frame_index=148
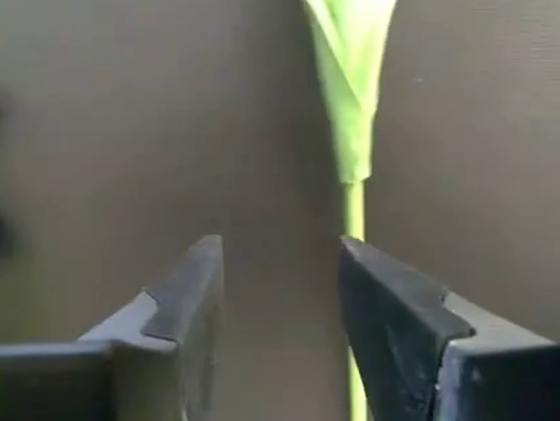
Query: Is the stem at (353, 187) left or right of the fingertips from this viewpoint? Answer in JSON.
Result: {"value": "right"}
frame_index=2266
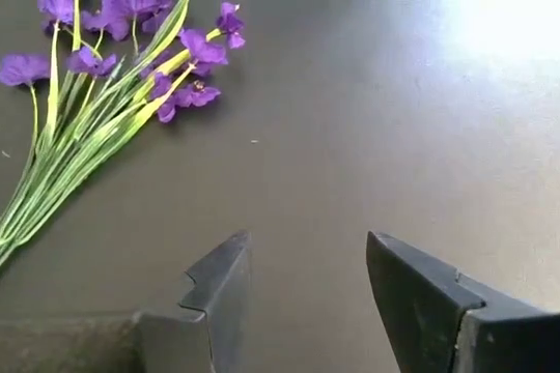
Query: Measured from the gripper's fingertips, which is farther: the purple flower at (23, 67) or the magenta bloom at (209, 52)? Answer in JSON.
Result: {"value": "purple flower"}
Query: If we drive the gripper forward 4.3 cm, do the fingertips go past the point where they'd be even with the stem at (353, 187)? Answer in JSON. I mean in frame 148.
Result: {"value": true}
